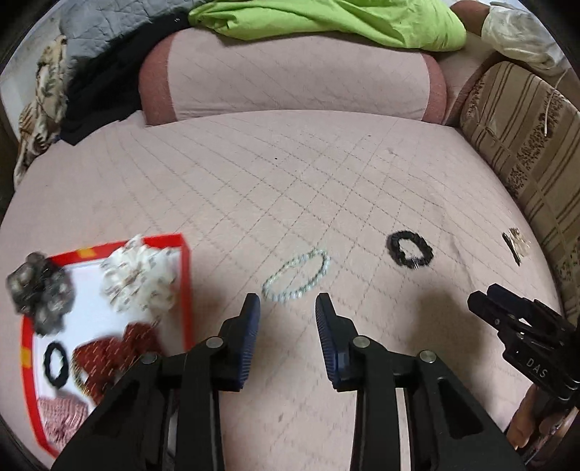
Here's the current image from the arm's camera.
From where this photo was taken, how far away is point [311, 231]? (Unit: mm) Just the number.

243

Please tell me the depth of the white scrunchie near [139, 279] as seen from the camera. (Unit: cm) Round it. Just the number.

16

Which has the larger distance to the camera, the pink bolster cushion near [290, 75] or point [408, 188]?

pink bolster cushion near [290, 75]

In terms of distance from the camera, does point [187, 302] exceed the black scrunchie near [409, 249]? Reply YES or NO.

NO.

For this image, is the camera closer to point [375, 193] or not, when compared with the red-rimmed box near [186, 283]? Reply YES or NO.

NO.

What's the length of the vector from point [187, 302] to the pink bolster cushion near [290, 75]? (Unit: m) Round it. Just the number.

0.45

